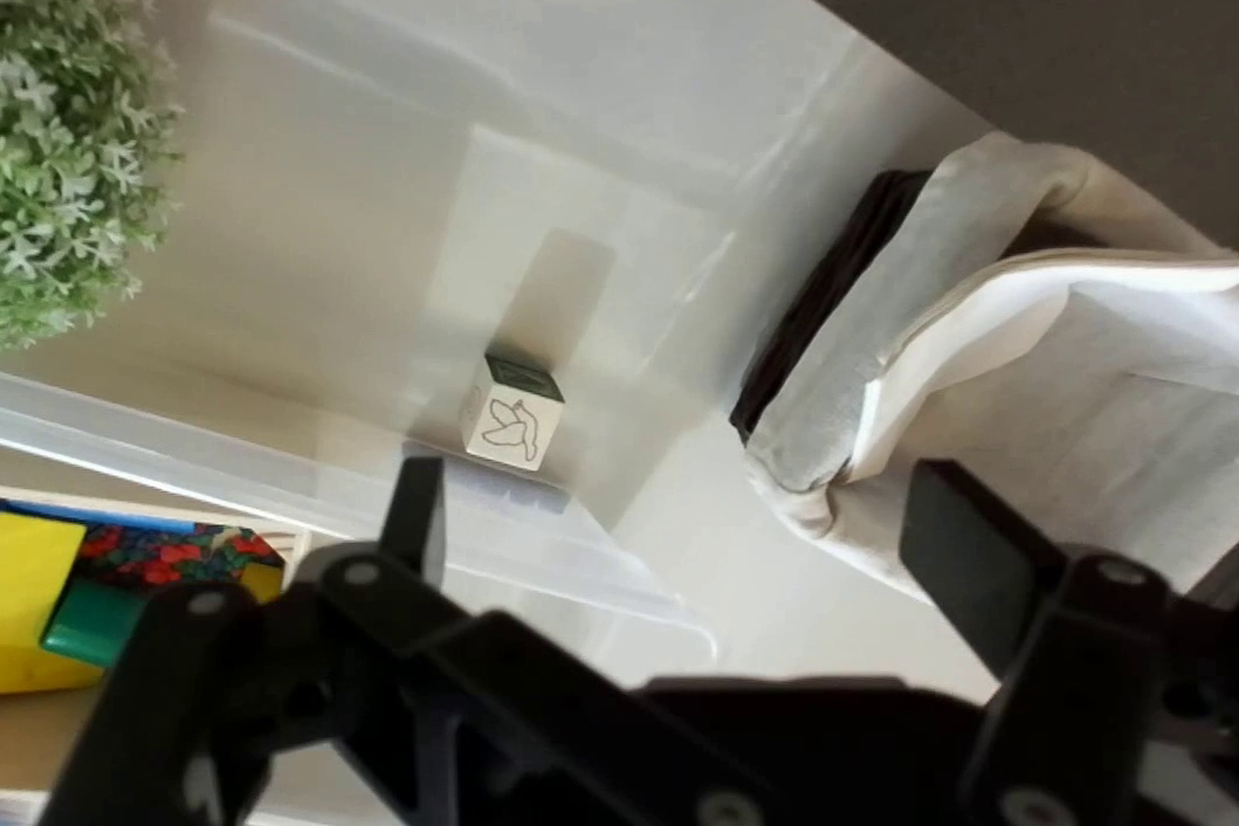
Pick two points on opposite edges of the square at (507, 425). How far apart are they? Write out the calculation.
True span ~ 3.9 cm
Opposite edges: (496, 460), (526, 366)
Apparent span = sqrt((526 - 496)**2 + (460 - 366)**2) = 99 px
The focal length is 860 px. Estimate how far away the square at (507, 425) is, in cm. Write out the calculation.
Distance = focal length * true span / apparent span = 860 * 3.9 / 99 = 33.9 cm
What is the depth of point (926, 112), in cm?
33.5
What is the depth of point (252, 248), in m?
0.313
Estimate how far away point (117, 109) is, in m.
0.210
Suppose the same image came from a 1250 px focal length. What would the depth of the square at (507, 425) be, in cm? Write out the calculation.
Distance = focal length * true span / apparent span = 1250 * 3.9 / 99 = 49.2 cm
